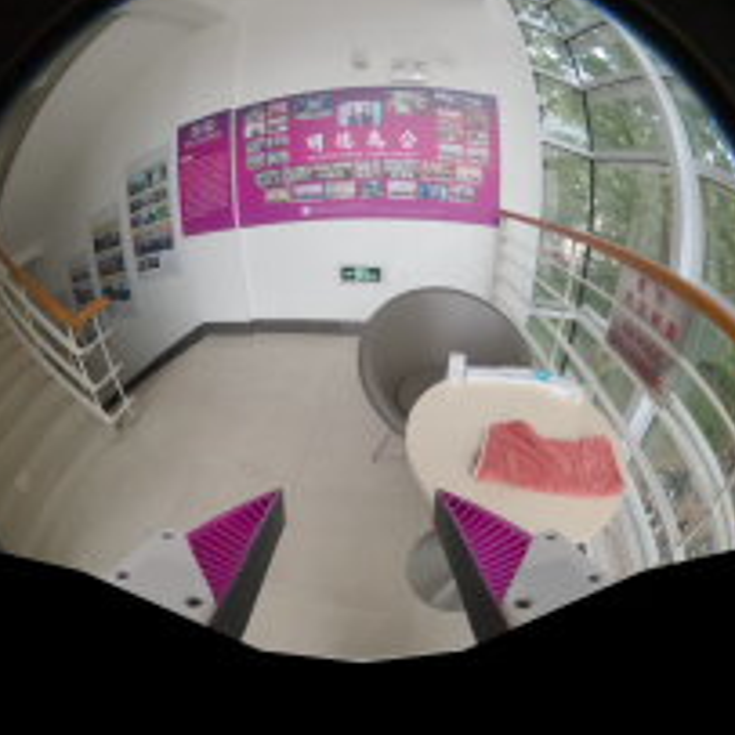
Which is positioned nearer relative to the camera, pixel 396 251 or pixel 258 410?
pixel 258 410

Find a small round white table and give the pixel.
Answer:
(465, 418)

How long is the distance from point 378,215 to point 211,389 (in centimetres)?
188.3

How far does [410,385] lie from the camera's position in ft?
4.699

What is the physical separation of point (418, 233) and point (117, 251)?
3.287 metres

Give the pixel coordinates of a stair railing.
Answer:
(59, 334)

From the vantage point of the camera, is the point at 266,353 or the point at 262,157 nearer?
the point at 262,157

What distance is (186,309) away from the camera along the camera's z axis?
2917 millimetres

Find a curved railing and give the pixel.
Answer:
(628, 280)

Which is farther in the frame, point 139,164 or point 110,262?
point 110,262

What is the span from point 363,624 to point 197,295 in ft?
10.136

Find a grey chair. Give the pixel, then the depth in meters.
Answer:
(436, 338), 1.495 meters

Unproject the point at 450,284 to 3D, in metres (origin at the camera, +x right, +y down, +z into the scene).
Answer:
(0.705, -0.707, 2.562)

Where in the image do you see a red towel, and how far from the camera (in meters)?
(530, 454), 0.595 meters

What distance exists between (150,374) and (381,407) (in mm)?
2504

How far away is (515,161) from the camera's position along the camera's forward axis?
6.239 ft

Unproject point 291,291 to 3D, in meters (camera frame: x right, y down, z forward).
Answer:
(-0.688, -0.695, 2.776)

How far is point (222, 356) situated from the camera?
2.664 m

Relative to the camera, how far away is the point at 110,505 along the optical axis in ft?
3.966

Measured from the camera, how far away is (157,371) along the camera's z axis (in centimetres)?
249.7

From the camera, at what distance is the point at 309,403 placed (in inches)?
81.71

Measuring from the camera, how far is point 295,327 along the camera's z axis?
2.949 metres
